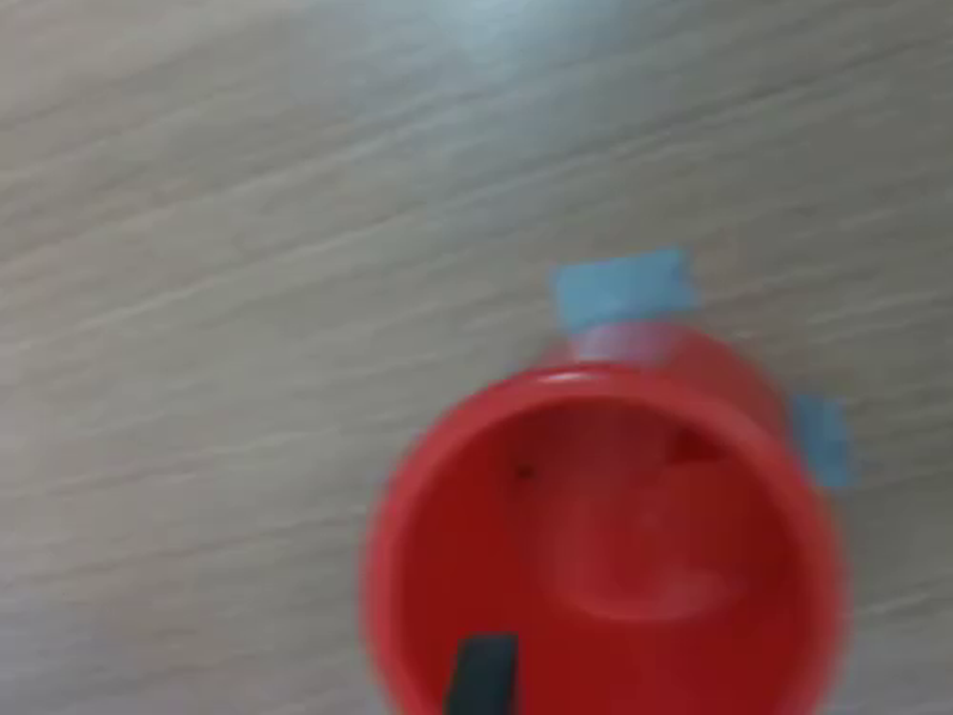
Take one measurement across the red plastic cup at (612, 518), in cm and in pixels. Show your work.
True size ≈ 8.7 cm
Edges: (376, 518), (828, 518)
Apparent size = 828 - 376 = 452 px
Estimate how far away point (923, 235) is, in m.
0.278
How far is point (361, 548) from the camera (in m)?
0.316
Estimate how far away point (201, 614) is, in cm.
32.7
